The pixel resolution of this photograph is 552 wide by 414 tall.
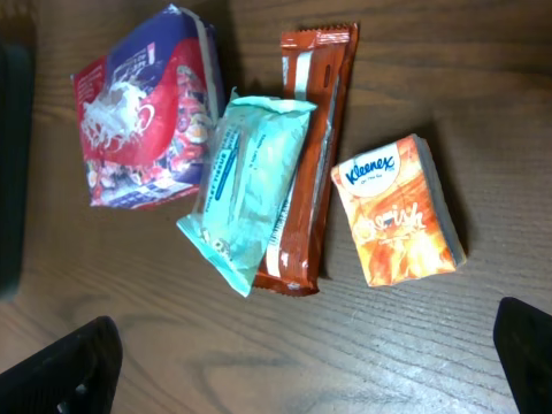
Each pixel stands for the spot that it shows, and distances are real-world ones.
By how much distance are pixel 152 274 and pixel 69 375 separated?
0.930 feet

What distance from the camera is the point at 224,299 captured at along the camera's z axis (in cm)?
30.2

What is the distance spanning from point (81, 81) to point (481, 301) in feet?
1.088

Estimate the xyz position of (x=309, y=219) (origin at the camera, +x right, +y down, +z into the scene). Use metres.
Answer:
(0.021, 0.007, 0.233)

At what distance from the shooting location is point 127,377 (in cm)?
37.6

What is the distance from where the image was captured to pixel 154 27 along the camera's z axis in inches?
10.45

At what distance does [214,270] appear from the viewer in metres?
0.308

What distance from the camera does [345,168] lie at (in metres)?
0.212

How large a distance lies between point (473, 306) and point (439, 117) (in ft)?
0.356

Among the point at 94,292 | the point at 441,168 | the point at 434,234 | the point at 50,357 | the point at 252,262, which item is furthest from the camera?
the point at 94,292

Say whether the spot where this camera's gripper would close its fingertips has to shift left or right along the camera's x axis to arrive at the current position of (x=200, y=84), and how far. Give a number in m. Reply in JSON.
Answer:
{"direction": "left", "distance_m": 0.056}

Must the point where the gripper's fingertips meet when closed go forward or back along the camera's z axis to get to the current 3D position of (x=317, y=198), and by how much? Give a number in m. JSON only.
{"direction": "forward", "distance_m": 0.138}

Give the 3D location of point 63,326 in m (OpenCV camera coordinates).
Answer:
(-0.243, 0.137, 0.439)

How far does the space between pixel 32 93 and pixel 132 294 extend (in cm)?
29.2

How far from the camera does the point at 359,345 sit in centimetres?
23.9

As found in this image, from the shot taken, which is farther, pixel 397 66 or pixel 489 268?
pixel 397 66

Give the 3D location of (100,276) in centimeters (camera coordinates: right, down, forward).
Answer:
(-18.1, 7.2, 39.6)

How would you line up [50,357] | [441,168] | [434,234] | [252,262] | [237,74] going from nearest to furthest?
[50,357] < [434,234] < [441,168] < [252,262] < [237,74]

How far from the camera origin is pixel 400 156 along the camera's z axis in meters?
0.192

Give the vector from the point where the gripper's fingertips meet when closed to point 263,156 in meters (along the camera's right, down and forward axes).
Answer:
(-0.012, -0.064, 0.128)

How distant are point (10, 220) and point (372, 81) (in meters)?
0.461

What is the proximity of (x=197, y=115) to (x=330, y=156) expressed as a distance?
93mm

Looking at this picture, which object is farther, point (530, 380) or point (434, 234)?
point (434, 234)

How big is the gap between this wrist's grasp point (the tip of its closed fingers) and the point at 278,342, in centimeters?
19.1

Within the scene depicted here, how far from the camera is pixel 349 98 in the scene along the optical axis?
0.240 meters

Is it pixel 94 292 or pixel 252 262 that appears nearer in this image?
pixel 252 262

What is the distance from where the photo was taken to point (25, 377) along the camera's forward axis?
0.222 ft
